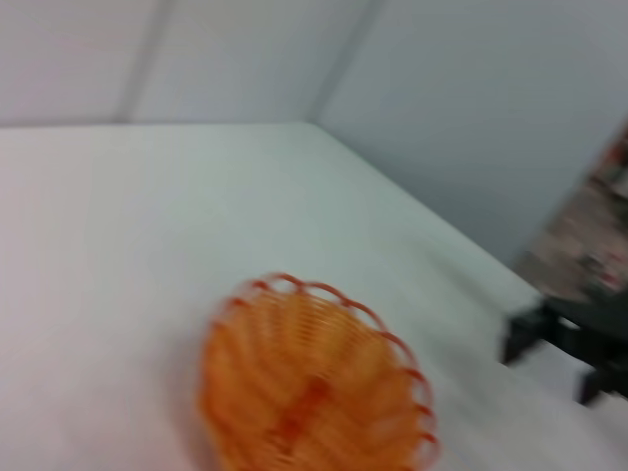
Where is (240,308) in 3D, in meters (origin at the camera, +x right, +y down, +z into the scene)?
(-0.043, 0.042, 0.352)

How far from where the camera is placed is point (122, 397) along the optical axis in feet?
1.002

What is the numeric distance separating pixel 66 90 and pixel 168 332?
0.227 metres

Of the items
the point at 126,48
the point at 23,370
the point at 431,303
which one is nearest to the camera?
the point at 23,370

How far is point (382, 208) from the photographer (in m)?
0.752

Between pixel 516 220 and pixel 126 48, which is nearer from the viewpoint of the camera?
pixel 126 48

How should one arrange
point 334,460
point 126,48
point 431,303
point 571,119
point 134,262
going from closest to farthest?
point 334,460 < point 134,262 < point 126,48 < point 431,303 < point 571,119

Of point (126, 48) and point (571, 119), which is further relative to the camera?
point (571, 119)

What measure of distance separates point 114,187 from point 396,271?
0.291 m

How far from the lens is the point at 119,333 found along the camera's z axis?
1.114ft

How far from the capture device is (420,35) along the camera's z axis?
2.739ft

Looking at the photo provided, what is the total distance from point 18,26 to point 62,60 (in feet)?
0.171

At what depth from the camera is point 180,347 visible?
35.6 cm

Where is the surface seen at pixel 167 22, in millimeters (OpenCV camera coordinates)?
(-123, -179, 514)

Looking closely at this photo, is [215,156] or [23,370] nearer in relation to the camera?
[23,370]

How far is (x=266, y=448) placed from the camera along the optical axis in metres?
0.315

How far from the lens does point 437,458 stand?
0.403 m

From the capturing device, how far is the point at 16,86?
1.402ft

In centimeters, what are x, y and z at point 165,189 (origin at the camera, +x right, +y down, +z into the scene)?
(-12.1, -3.8, 49.8)

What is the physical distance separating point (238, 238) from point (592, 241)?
4.213m

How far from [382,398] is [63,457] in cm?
18.7

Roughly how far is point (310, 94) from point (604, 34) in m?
0.377

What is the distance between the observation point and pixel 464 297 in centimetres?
65.9
